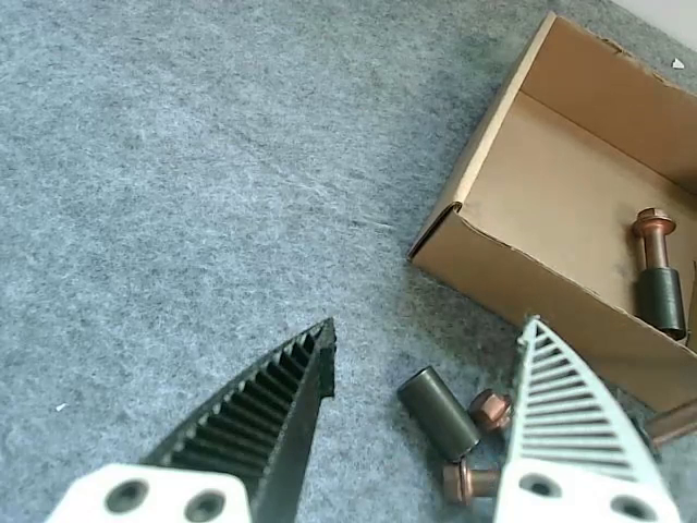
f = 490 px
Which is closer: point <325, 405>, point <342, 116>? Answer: Point <325, 405>
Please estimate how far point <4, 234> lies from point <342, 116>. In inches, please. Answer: 6.4 inches
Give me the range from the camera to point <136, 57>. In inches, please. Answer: 9.7 inches
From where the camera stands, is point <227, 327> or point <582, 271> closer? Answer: Point <227, 327>
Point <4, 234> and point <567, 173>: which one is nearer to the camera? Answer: Point <4, 234>
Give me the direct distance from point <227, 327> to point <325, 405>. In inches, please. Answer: 2.0 inches
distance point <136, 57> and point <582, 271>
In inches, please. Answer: 9.8 inches
